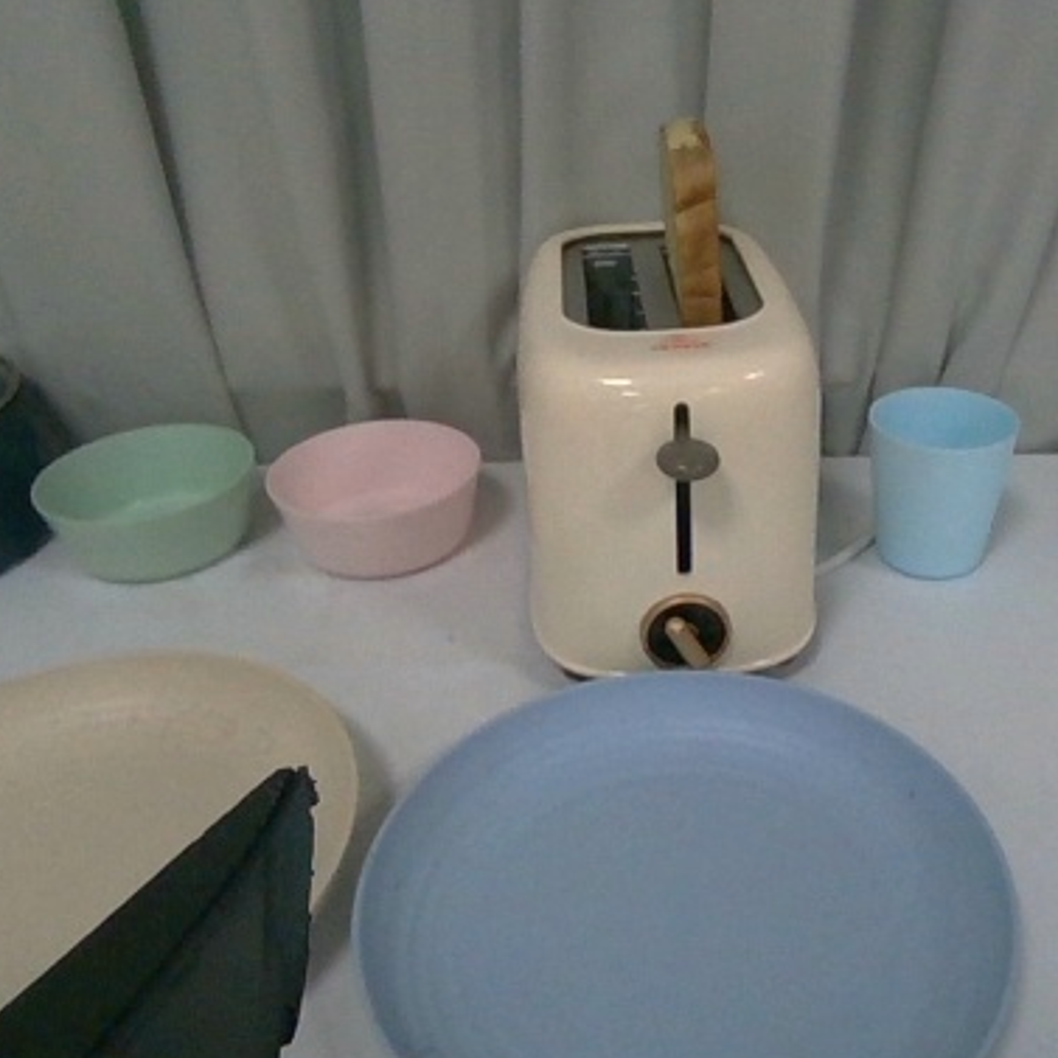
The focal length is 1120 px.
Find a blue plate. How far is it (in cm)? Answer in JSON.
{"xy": [686, 921], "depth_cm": 39.6}
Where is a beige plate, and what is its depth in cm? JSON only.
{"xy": [1, 862], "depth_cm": 42.7}
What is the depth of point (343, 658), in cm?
54.5
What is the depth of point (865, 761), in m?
0.448
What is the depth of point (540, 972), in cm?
37.9
